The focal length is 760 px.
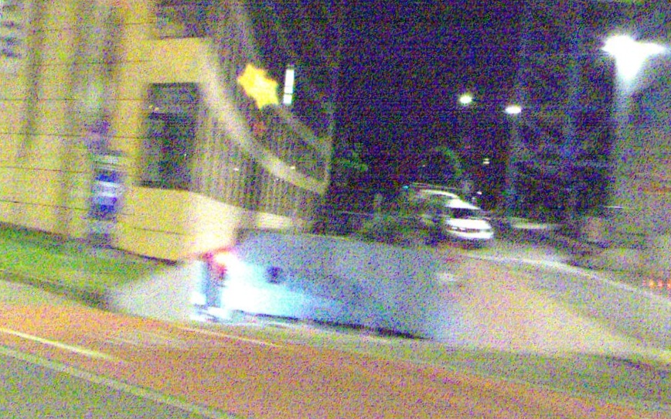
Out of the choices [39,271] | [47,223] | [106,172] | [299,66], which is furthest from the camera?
[299,66]

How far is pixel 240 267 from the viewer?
31749 mm

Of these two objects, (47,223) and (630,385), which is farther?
(47,223)

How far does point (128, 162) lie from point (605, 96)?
37.5 meters

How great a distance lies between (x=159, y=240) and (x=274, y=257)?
13902 mm

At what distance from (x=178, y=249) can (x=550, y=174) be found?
33.2 metres

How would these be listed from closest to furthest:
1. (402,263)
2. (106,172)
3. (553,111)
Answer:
(106,172) → (402,263) → (553,111)

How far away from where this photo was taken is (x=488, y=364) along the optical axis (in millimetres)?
8707

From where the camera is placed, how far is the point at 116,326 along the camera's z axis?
8.60m

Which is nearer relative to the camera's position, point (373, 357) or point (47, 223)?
point (373, 357)

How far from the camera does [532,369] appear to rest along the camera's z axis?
865 cm

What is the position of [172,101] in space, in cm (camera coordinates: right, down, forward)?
(-439, -279, 2069)

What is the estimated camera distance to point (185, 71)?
17017mm

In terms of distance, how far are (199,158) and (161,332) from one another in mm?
10145

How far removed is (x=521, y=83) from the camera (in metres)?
41.2

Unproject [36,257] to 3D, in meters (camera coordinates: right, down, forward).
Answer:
(-5.06, 0.78, 13.00)

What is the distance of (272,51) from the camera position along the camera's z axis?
129 feet

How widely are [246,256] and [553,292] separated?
18.8 metres

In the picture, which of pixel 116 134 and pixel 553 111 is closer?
pixel 116 134

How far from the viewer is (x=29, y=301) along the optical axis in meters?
9.73

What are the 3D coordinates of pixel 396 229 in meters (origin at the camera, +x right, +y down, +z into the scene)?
(2.80, 0.91, 34.49)

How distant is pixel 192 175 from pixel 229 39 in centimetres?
689

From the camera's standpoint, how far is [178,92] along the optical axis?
20.6m
